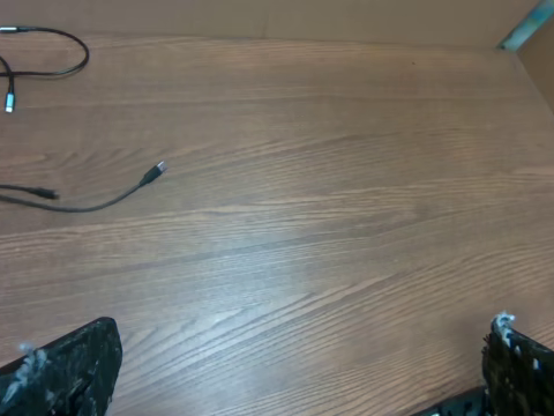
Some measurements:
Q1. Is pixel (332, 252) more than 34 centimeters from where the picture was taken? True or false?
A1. true

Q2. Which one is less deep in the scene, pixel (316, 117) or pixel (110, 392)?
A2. pixel (110, 392)

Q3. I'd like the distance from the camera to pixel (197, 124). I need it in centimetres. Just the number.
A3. 66.6

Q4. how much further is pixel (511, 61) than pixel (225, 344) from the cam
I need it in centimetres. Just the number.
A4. 46.2

